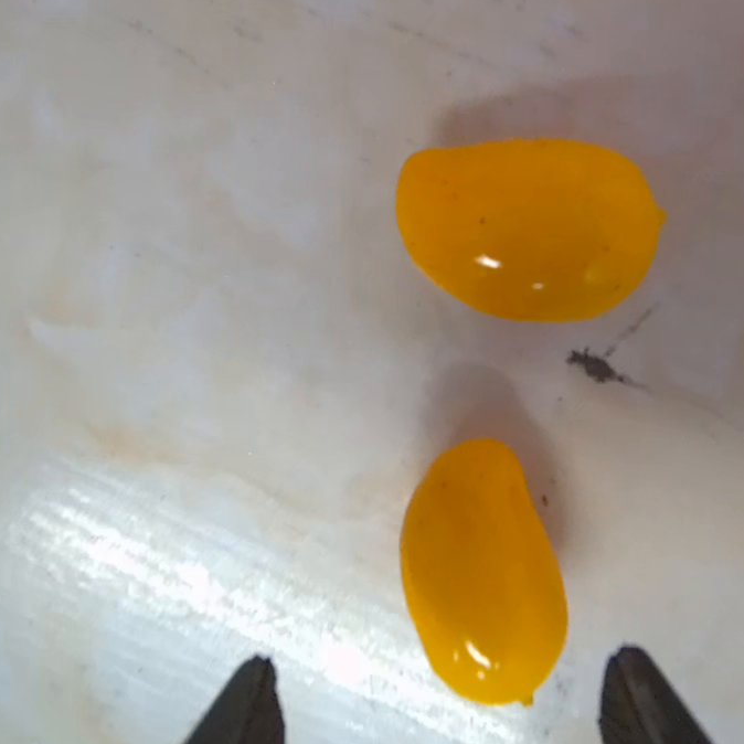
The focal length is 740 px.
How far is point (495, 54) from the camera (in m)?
0.122
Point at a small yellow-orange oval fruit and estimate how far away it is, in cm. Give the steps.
Location: (531, 218)
Edge pixels: (401, 230), (659, 230)
Span in the image = 659 − 401 = 258 px
Physical span ≈ 3.8 cm
Depth = focal length × physical span ÷ span in the image = 740 × 3.8 ÷ 258 = 10.9 cm
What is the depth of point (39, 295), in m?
0.131
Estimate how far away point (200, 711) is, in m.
0.140
